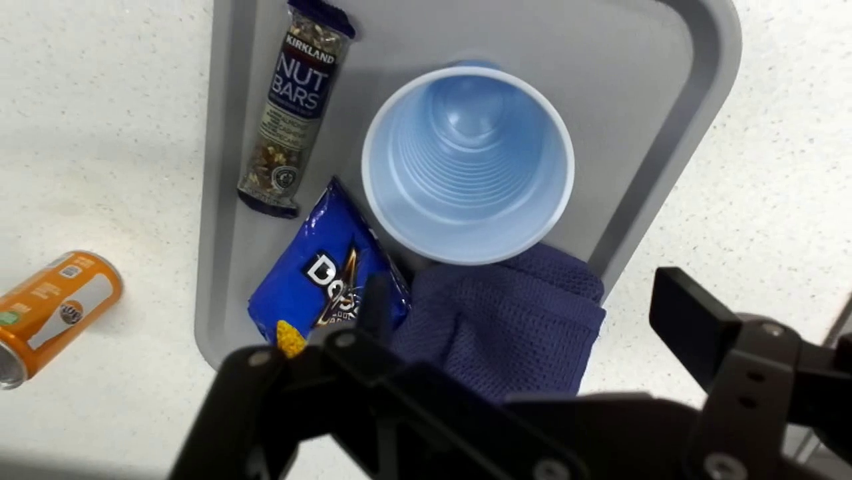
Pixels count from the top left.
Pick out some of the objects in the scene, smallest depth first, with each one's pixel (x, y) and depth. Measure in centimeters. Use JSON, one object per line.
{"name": "dark blue cloth", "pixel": [530, 321], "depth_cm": 29.7}
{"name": "gray tray", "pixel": [636, 86], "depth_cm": 30.0}
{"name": "light blue plastic cup", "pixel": [466, 163], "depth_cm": 31.6}
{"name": "blue chip bag", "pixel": [319, 280], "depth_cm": 34.5}
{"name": "orange soda can", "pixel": [43, 314], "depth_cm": 35.1}

